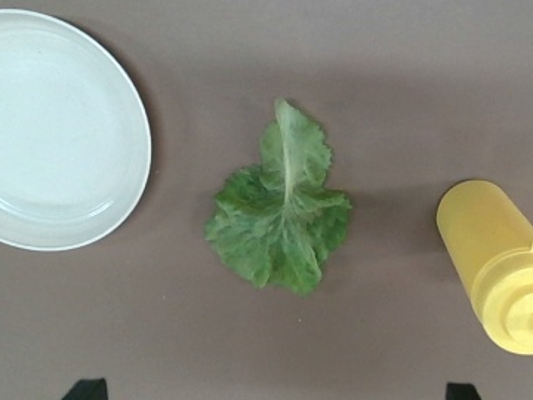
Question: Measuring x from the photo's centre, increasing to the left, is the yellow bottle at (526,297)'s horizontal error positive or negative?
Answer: Negative.

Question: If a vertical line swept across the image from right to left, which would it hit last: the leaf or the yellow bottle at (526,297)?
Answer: The leaf.

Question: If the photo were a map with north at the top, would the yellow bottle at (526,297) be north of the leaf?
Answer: No.

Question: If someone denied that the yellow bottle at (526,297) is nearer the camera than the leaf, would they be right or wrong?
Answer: Wrong.

